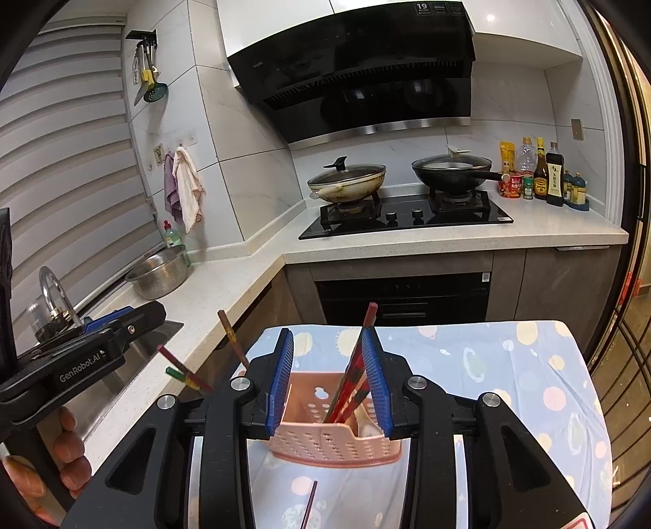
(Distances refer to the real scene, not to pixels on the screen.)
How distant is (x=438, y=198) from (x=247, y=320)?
2.678ft

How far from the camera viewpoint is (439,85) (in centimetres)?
73.1

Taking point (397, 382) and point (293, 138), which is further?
point (293, 138)

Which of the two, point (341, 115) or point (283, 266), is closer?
point (283, 266)

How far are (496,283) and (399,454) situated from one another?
2.097 ft

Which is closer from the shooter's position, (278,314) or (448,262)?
(448,262)

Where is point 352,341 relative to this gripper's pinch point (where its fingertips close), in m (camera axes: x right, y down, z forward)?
(0.047, 0.090, 0.329)

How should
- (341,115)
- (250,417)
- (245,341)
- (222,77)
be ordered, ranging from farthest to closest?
(341,115) > (222,77) > (245,341) > (250,417)

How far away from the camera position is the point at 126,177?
76.9cm

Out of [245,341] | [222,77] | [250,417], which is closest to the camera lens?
[250,417]

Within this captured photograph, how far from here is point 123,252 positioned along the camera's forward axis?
78.3cm

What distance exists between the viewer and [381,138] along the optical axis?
1.059 meters

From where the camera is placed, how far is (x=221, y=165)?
743mm

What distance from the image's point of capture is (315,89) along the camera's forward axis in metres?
0.823

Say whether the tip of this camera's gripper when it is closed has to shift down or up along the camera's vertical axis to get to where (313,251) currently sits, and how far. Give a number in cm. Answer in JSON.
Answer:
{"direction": "up", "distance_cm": 10.5}

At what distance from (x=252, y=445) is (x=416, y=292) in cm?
64.8

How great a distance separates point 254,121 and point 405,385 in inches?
44.58

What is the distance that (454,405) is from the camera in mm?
69

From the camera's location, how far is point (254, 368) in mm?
89

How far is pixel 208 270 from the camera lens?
854 millimetres

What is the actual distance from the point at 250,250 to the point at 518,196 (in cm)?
113.9

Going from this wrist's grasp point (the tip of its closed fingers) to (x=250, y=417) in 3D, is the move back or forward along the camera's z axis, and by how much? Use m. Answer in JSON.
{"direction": "back", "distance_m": 0.064}

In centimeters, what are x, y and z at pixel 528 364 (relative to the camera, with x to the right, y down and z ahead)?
(34.2, 15.5, 30.7)

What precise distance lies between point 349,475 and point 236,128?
1052mm

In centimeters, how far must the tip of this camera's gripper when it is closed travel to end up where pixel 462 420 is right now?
8.0

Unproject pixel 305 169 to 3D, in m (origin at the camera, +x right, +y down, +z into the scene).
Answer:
(-0.115, -0.548, 1.248)

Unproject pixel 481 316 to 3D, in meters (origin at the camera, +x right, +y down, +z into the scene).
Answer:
(0.533, 0.149, 0.746)
